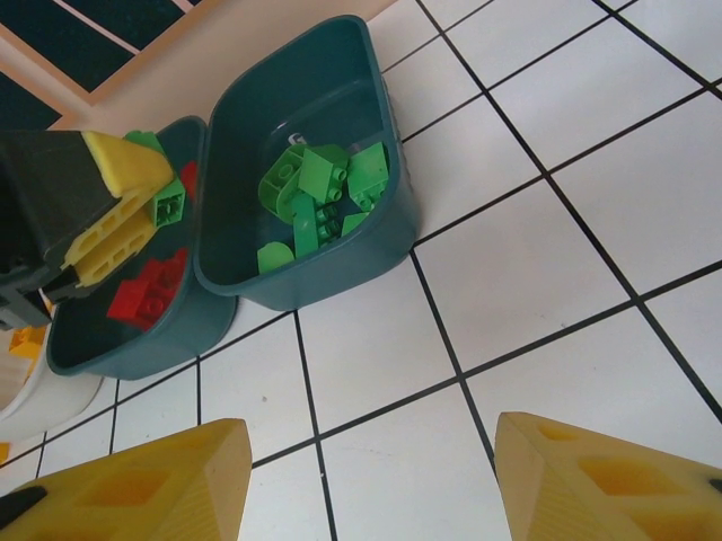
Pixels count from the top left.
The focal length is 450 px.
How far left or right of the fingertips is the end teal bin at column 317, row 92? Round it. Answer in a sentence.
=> Centering the tool tip on the end teal bin at column 317, row 92 calls for a sideways translation of 2 in left.
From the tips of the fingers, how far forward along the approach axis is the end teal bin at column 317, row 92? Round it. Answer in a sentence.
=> In the pointing direction, the distance still to close between the jaws and the end teal bin at column 317, row 92 is 15 in.
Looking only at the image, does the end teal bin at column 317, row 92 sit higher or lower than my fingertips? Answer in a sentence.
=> The end teal bin at column 317, row 92 is higher in the image.
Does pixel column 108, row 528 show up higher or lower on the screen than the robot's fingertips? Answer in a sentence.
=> Pixel column 108, row 528 is lower in the camera image.
